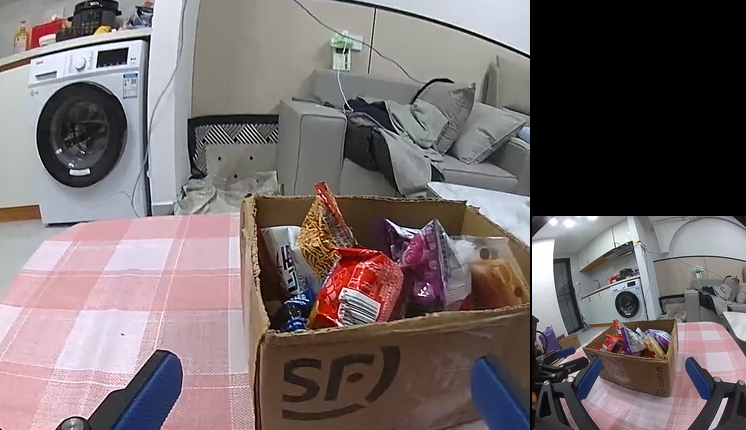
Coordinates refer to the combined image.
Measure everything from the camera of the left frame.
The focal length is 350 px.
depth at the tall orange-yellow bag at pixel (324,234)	27.2 cm.
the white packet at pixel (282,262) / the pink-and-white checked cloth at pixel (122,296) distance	23.5 cm.
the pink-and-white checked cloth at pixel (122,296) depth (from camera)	41.4 cm.
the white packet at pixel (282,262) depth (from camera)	30.8 cm.
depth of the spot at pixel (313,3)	239.6 cm.
